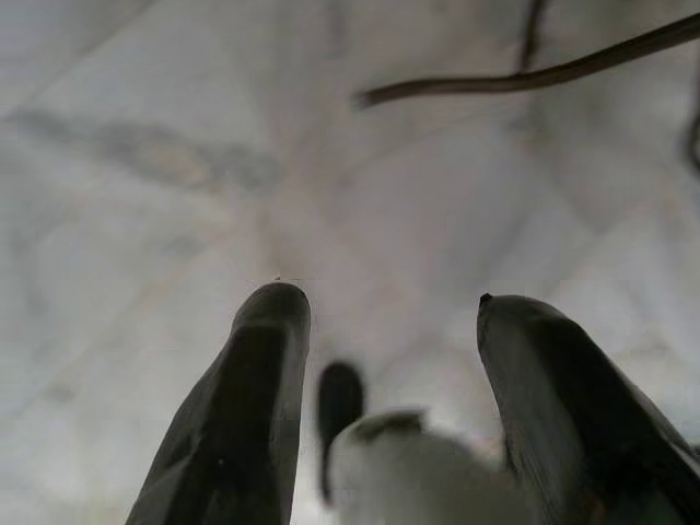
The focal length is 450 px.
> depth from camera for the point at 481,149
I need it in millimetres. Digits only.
797
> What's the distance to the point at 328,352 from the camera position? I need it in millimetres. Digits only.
640
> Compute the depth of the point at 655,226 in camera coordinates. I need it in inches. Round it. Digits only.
32
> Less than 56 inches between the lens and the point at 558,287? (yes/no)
yes
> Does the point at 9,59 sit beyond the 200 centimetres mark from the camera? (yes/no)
no
